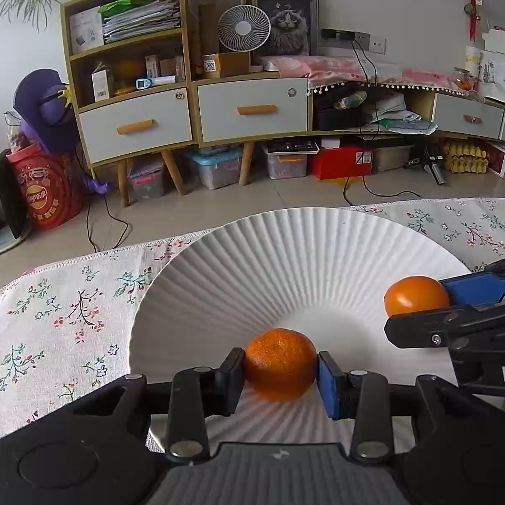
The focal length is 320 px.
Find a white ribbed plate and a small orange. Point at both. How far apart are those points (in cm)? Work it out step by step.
White ribbed plate: pixel (311, 271), depth ~ 22.2 cm
Small orange: pixel (281, 358), depth ~ 13.6 cm
Gap in the image plane ~ 4.7 cm
Depth gap = 22.2 - 13.6 = 8.6 cm
Distance = sqrt(gap in the image plane**2 + depth gap**2) = sqrt(4.7**2 + 8.6**2) = 9.8 cm
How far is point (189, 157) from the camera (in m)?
1.03
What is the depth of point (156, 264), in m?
0.26
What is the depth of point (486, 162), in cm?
126.0
